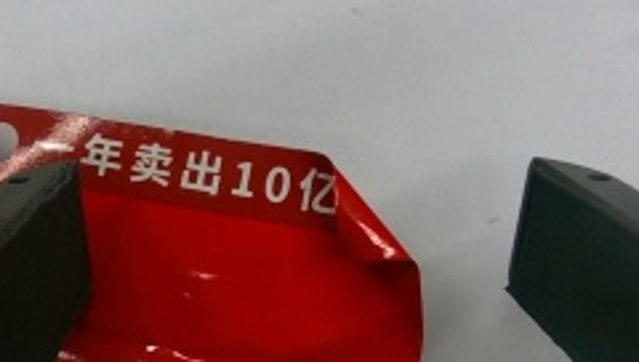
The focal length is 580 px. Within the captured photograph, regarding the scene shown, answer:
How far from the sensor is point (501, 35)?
14.1 centimetres

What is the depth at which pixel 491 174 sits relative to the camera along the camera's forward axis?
0.421ft

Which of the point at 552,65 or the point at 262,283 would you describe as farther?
the point at 552,65

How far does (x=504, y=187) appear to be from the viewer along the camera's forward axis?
128 mm

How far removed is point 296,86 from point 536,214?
0.06 meters

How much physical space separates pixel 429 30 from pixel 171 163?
7.6 cm

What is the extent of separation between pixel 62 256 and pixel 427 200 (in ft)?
0.25

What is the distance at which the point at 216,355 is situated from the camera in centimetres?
9.0

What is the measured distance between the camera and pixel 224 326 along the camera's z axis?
90 mm

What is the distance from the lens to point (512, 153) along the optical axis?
5.15 inches

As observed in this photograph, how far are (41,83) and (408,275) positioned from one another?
9.3 cm

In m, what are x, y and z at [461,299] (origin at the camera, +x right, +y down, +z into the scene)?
(0.028, 0.024, 0.118)

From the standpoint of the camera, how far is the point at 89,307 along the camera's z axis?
87 millimetres

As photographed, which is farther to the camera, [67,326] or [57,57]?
[57,57]

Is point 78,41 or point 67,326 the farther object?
point 78,41

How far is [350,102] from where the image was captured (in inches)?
5.17

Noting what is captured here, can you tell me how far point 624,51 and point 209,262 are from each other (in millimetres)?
110

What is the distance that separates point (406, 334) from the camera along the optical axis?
86mm

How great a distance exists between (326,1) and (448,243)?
0.06 m

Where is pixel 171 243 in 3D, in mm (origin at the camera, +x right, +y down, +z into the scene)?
(-24, 10, 92)

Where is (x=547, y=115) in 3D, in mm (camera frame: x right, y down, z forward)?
(50, -14, 135)
